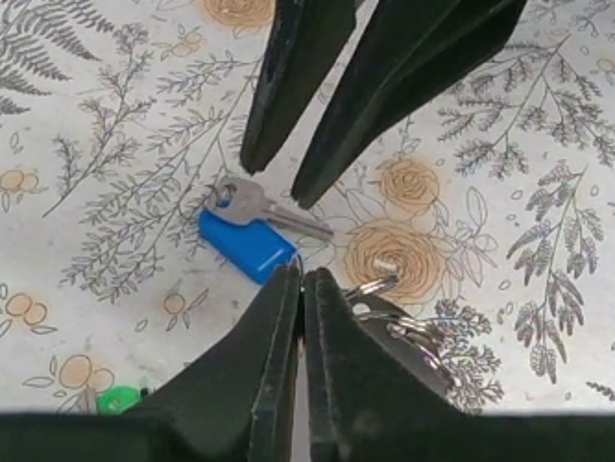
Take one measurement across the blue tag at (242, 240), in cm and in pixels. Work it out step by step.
Physical size ≈ 2.1 cm
Opposite edges: (228, 260), (258, 221)
Apparent size = √((258 − 228)² + (260 − 221)²) = 49 px
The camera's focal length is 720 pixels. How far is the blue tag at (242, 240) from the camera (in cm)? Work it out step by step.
Depth = focal length × physical size ÷ apparent size = 720 × 2.1 ÷ 49 = 30.9 cm
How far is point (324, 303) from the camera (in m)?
0.12
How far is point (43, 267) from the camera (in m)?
0.28
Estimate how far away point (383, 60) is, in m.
0.16
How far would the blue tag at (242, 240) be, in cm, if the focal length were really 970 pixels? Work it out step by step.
Depth = focal length × physical size ÷ apparent size = 970 × 2.1 ÷ 49 = 41.6 cm
